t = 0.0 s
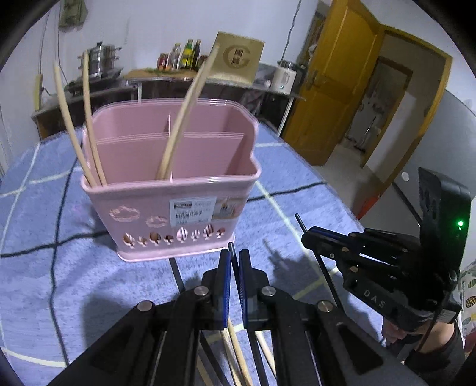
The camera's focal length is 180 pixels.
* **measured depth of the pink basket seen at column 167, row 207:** 139 millimeters.
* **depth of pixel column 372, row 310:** 189 millimeters.
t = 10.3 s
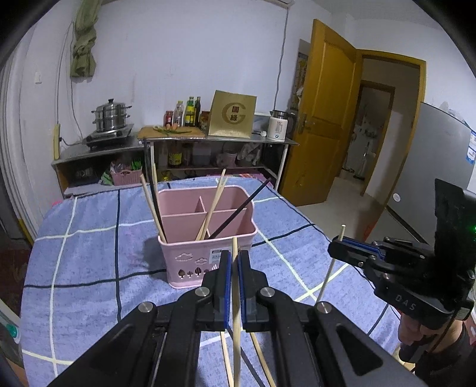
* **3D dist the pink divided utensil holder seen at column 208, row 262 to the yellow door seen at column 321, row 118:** 1674 millimeters.
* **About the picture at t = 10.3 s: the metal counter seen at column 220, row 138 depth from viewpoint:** 1132 millimeters.
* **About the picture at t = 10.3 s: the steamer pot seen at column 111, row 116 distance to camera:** 880 millimeters.
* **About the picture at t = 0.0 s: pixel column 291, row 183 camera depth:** 333 millimeters.
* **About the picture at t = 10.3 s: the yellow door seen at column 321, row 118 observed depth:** 1407 millimeters.
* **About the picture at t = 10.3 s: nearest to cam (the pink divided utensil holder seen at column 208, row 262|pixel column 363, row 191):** The pink divided utensil holder seen at column 208, row 262.
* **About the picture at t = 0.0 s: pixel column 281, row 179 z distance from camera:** 337 millimeters.
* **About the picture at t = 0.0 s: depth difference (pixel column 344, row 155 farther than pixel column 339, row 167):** 386 millimeters.
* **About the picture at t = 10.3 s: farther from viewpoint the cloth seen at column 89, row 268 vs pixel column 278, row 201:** Pixel column 278, row 201.
